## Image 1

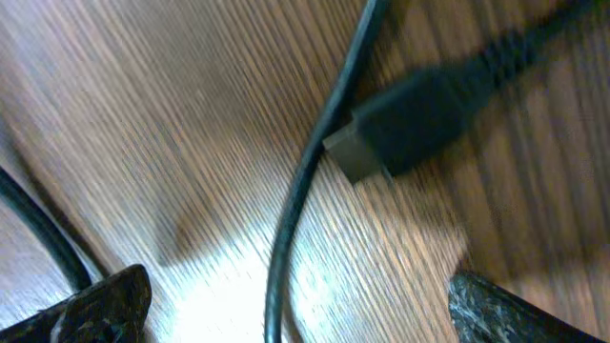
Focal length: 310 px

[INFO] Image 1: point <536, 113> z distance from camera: 0.082m
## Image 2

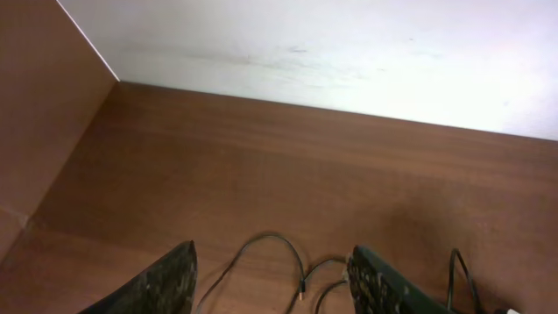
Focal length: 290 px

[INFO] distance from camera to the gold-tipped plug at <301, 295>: 0.524m
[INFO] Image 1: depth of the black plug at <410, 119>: 0.077m
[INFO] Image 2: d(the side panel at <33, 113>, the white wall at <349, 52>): 0.677m
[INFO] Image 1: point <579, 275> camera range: 0.094m
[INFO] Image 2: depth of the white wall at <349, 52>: 0.578m
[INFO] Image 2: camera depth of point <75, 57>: 0.682m
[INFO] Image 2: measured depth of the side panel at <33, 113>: 0.601m
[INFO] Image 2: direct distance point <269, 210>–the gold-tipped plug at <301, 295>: 0.178m
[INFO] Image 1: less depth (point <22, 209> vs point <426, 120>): point <426, 120>
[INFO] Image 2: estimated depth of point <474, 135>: 0.683m
